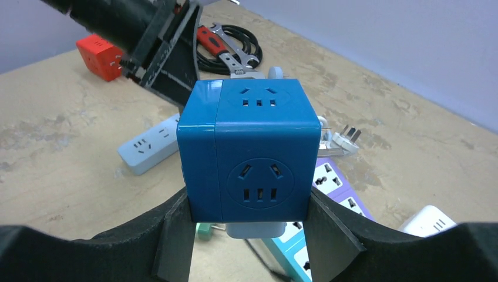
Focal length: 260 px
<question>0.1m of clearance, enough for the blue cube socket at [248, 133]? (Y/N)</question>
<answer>Y</answer>
